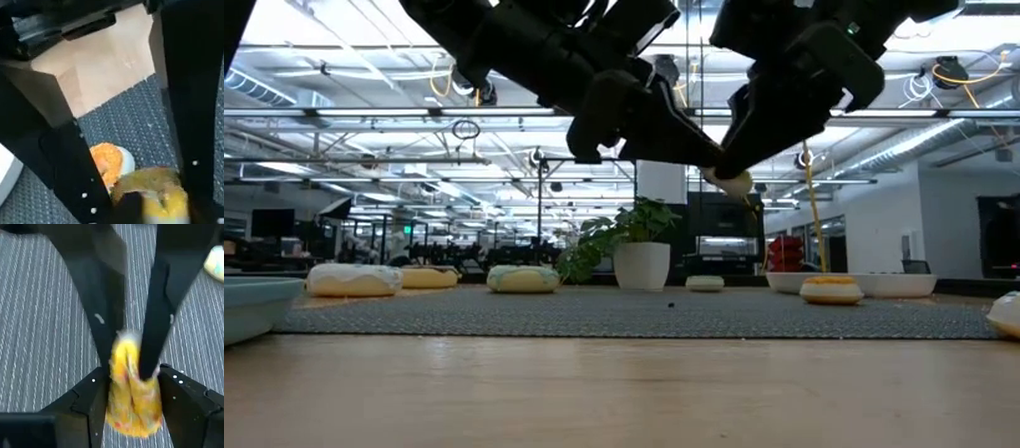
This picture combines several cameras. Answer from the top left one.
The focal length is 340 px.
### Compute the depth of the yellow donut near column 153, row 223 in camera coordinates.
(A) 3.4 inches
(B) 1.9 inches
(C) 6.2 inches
A

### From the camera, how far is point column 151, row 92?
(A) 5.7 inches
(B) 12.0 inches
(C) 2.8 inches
B

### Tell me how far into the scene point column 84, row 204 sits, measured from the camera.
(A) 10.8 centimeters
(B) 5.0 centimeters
A

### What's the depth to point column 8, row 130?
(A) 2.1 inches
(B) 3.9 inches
B

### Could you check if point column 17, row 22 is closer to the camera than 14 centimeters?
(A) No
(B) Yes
B

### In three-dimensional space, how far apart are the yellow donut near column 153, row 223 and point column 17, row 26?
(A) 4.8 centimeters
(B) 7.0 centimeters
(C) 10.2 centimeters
B

